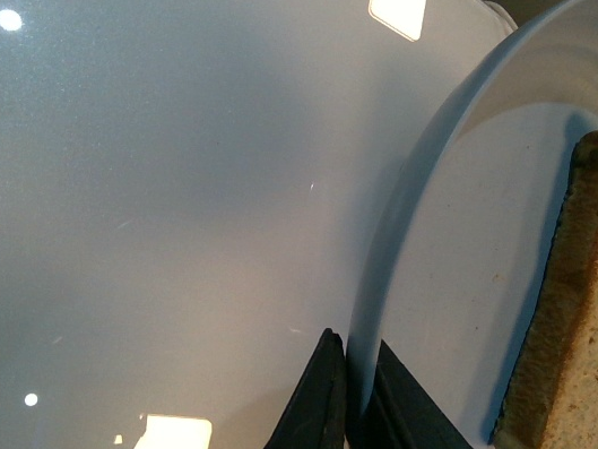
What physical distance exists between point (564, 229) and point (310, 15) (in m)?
0.362

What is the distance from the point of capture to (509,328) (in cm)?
14.0

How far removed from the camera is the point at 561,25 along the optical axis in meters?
0.113

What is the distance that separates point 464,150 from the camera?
0.387 feet

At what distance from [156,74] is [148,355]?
0.220 metres

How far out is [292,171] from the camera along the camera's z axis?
413 mm

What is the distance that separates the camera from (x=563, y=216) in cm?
14.5

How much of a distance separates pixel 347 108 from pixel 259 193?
5.11 inches

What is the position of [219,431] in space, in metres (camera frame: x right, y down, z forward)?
(-0.063, 0.165, 0.351)

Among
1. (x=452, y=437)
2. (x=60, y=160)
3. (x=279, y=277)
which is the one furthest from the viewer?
(x=279, y=277)

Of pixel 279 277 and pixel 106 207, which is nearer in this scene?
pixel 106 207

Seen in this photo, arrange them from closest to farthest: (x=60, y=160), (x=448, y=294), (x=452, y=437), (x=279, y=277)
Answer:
(x=452, y=437), (x=448, y=294), (x=60, y=160), (x=279, y=277)

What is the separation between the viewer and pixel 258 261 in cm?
38.5

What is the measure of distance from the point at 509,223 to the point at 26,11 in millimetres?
351

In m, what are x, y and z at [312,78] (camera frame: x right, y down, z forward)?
(0.013, -0.137, 0.432)

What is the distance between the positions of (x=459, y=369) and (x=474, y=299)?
21 mm

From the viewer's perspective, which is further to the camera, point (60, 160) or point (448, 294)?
point (60, 160)

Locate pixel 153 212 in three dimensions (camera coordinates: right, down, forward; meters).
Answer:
(-0.112, -0.009, 0.350)

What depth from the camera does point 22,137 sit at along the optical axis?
1.026ft

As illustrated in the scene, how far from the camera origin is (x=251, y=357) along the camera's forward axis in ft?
1.216

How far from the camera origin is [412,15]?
0.486 m

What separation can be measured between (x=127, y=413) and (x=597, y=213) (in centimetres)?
31.9
